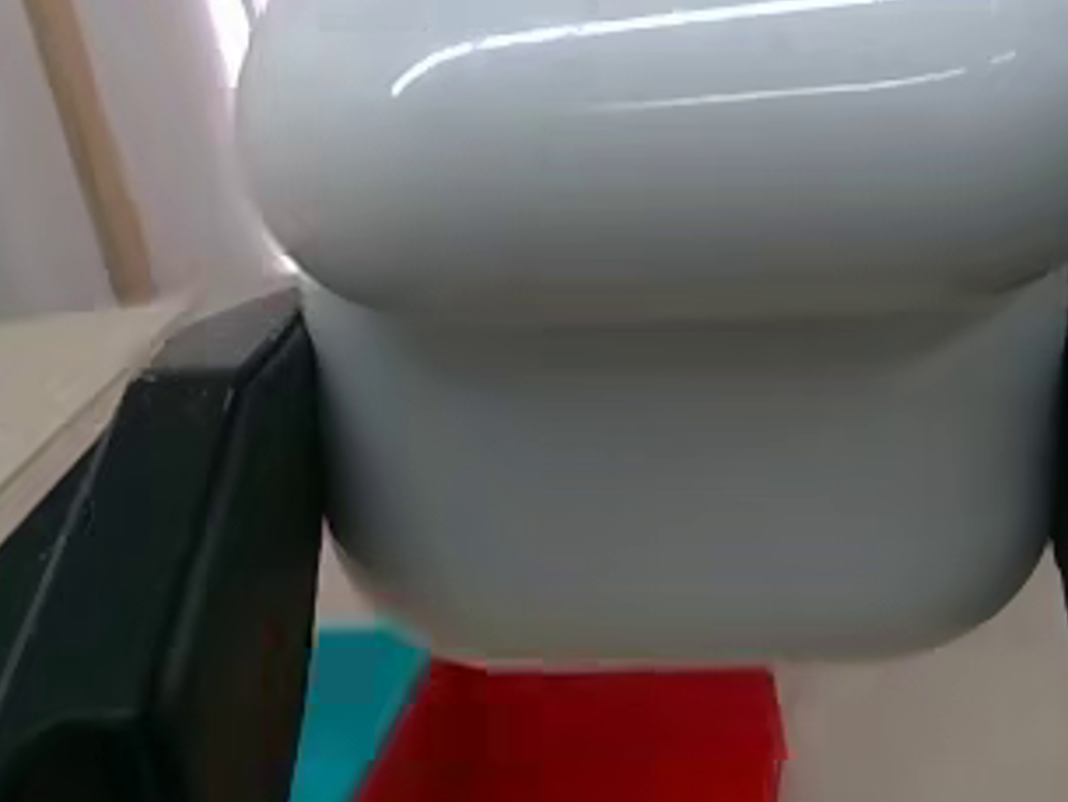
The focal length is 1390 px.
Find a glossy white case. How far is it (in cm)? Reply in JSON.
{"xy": [677, 239], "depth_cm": 7.6}
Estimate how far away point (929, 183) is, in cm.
7.4
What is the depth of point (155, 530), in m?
0.07
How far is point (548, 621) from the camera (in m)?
0.09
